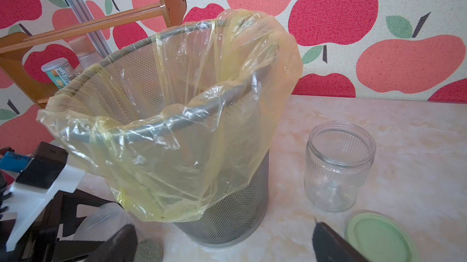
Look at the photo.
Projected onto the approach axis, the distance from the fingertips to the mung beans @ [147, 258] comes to 10.7 cm.
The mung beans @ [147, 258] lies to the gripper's left.
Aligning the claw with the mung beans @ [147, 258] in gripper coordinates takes 11.6 cm left and 20.3 cm down.
